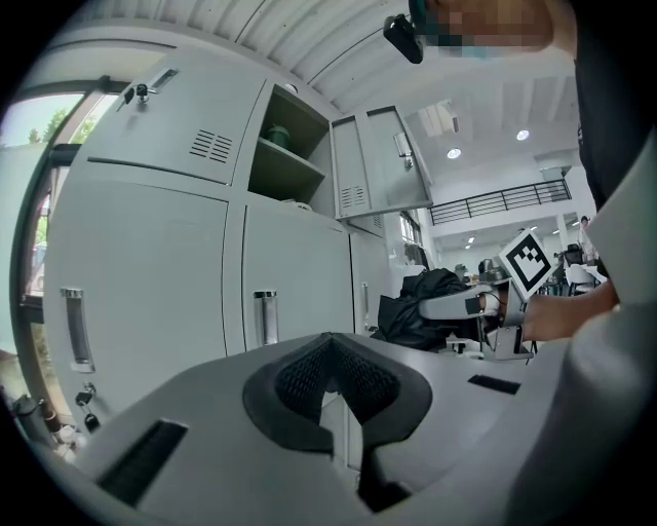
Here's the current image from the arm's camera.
Query: Estimate how far from the lens the spot at 443,306 is. Answer in a sentence.
Result: The spot at 443,306 sits about 16.5 centimeters away.
Query: Which is farther out, the spot at 353,265 or the spot at 296,213? Answer in a sentence.
Result: The spot at 353,265 is the more distant one.
Query: How far away from the viewer does the spot at 286,263 sit? Answer in a sentence.
Result: It's about 29.1 centimeters away.
Query: Tell me which of the spot at 388,127 and the spot at 274,217 sits nearer to the lens. Answer in a sentence.
Result: That's the spot at 274,217.
Query: How far is the spot at 296,213 to the spot at 353,265? Tell me briefly.
Result: roughly 22.0 centimeters
Query: So how far is the spot at 274,217 from the spot at 286,263? Answer in a sentence.
Result: I'd say 9.3 centimeters.
